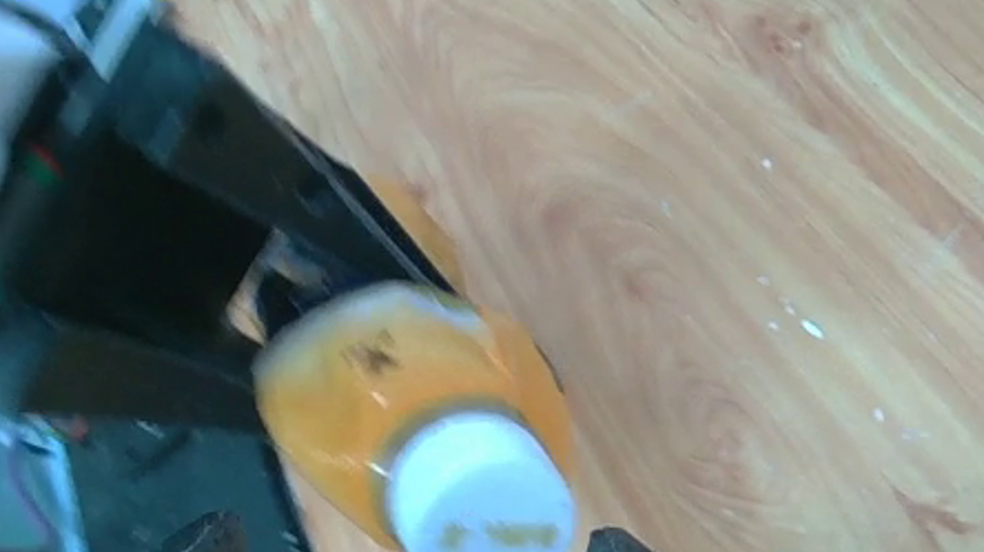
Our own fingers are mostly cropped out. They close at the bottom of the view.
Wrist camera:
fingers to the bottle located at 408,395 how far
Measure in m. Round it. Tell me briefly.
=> The fingertips are 0.04m from the bottle located at 408,395.
